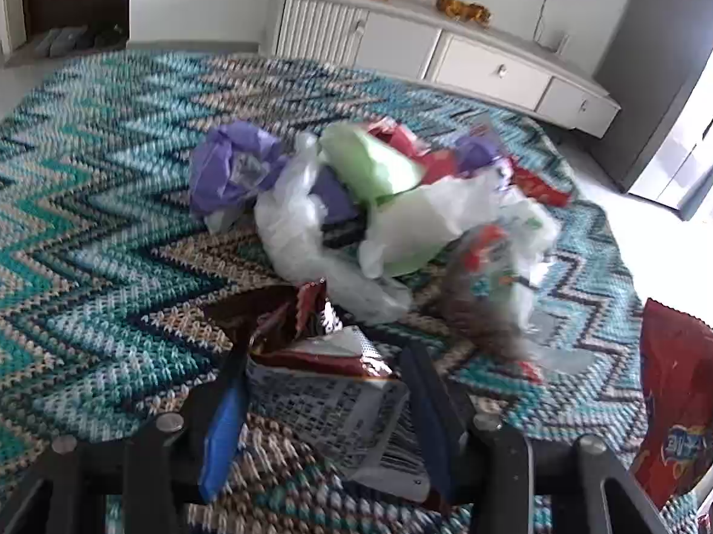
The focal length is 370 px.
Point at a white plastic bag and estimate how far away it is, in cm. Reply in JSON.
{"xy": [289, 216], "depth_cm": 17.5}
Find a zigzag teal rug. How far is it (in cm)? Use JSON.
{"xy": [43, 303], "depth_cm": 14.7}
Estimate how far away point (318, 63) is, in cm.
36.5
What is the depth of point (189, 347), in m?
0.155
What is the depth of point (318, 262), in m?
0.177
